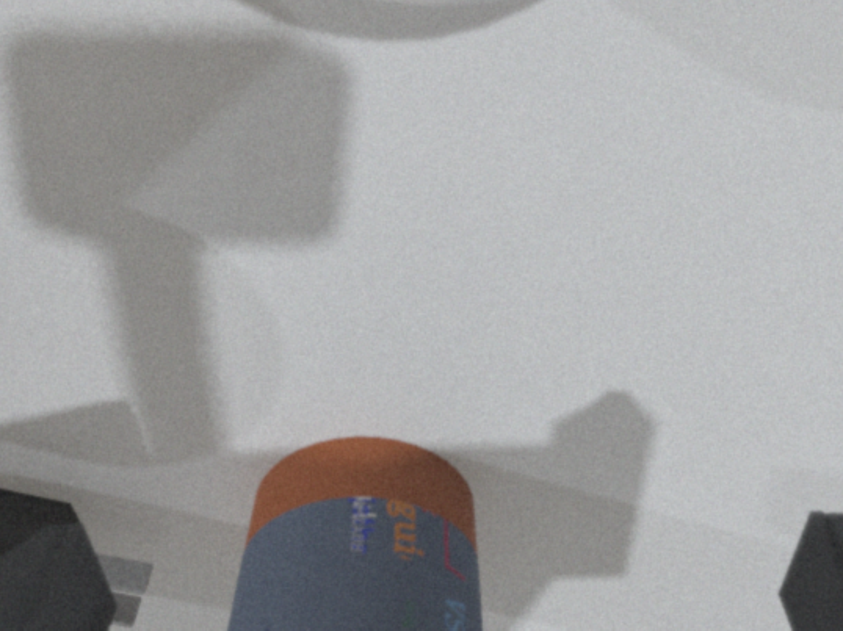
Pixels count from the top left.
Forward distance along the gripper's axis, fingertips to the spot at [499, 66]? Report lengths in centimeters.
About 5.0 centimeters along the axis.
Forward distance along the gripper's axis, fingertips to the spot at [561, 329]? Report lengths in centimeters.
About 5.1 centimeters along the axis.
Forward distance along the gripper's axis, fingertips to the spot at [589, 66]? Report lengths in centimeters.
About 5.0 centimeters along the axis.
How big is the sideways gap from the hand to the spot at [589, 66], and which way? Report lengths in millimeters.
That's 22 millimeters to the right.
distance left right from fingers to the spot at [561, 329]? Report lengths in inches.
I'd say 0.8 inches to the right.
